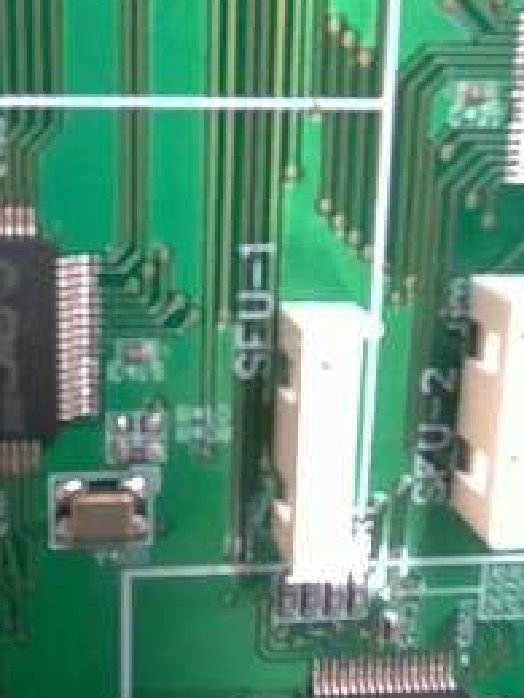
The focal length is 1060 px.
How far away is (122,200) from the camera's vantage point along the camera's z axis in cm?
5.0

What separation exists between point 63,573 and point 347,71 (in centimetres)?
2.9

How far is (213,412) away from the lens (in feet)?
0.174

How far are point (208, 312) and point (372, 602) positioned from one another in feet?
0.061

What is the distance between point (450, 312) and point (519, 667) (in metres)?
0.021

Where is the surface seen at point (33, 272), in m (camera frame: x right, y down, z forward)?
(-0.011, -0.004, 0.049)

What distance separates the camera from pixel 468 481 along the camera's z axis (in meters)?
0.055

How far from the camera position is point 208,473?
54 mm

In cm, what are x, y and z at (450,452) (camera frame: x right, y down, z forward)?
(1.0, 0.5, 5.6)

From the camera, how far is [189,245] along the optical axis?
0.051 m

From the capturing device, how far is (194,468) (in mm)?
54

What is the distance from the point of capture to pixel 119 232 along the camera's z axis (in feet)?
0.164

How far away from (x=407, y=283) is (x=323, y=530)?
13mm

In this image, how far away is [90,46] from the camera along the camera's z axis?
0.156 feet

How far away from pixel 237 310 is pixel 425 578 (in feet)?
0.060

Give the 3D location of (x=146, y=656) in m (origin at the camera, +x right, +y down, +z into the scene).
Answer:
(-0.006, 0.016, 0.056)

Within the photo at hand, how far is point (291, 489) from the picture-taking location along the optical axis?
2.04 inches
